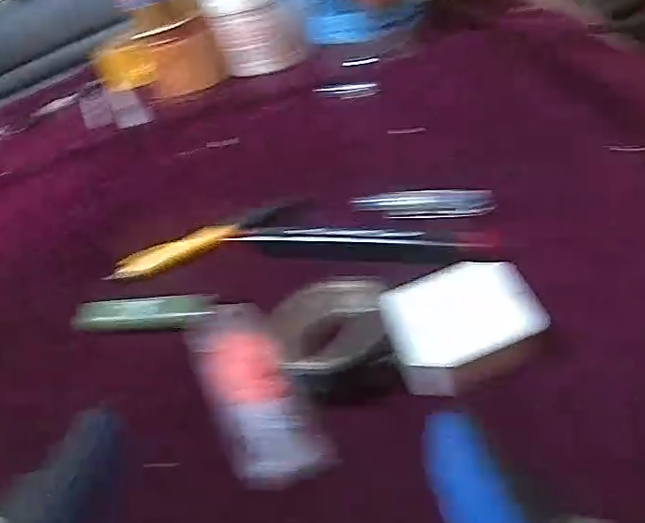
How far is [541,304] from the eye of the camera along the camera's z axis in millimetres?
252

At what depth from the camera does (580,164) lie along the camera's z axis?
31.4 centimetres

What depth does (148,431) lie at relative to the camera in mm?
257

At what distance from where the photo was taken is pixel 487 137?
35.7cm

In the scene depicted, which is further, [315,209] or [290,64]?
[290,64]

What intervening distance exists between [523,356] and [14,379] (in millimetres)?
286

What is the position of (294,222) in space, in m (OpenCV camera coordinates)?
(-0.017, -0.024, 0.345)

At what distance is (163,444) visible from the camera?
0.250 metres

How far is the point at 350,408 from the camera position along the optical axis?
239 millimetres

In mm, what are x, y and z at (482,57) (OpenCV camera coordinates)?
(130, -162, 424)

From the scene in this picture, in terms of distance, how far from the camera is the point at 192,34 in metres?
0.496

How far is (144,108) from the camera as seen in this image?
1.801 ft

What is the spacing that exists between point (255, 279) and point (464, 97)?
0.680 ft

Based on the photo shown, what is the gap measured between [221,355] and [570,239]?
0.609 feet

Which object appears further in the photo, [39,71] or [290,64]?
[39,71]

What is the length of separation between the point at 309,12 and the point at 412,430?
1.323 ft

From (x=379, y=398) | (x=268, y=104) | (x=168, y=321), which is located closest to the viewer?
(x=379, y=398)
